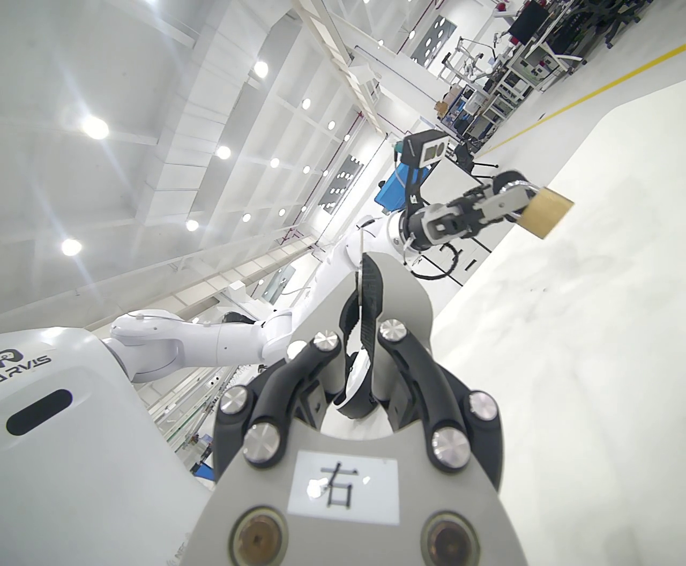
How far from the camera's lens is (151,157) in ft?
10.17

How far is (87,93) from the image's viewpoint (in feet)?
7.05

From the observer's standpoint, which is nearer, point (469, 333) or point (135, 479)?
point (135, 479)

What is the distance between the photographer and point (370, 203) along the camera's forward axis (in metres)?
6.02

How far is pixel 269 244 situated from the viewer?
6.43 meters

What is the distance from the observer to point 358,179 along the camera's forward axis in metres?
6.01

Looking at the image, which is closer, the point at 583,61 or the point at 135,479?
the point at 135,479

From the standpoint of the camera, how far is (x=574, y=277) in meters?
0.28

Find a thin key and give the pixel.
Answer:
(361,245)

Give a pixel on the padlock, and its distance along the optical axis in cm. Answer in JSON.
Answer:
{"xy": [547, 213], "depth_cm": 24.9}

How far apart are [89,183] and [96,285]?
4.962ft

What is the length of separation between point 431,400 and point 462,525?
0.03 meters

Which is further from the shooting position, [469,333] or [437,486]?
[469,333]

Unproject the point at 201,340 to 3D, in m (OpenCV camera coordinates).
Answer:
(-0.284, 0.144, 0.497)

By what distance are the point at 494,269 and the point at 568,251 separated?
159mm

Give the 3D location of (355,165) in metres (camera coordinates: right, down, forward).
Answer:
(0.298, -2.449, 6.019)

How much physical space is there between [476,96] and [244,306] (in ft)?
20.32

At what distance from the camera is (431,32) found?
5285mm

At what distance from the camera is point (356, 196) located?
6.03 m
